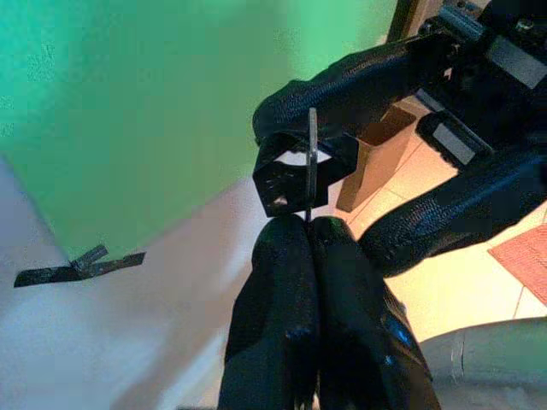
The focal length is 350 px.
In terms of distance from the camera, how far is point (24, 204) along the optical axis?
0.794 ft

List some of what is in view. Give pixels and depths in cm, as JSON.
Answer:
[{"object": "key", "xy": [311, 162], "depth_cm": 9.7}]

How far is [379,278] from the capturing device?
0.073 metres

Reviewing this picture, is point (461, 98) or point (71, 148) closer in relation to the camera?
point (461, 98)

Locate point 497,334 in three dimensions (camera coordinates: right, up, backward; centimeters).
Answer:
(22.6, -13.1, -35.6)

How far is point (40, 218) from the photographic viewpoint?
0.840 ft

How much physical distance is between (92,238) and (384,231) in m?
0.279

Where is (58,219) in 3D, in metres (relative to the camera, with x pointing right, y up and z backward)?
(-0.168, -0.009, -0.267)

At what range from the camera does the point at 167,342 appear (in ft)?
1.744

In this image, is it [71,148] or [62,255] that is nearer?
[71,148]

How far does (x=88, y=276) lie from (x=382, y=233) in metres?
0.307

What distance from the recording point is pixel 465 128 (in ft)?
0.447

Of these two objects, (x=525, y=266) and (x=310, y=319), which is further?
(x=525, y=266)

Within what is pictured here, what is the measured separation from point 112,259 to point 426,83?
0.311m

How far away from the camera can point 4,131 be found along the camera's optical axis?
209mm

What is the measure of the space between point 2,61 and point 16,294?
180 mm

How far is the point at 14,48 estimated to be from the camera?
19.3 centimetres

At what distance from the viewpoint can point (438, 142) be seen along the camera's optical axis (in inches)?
5.79
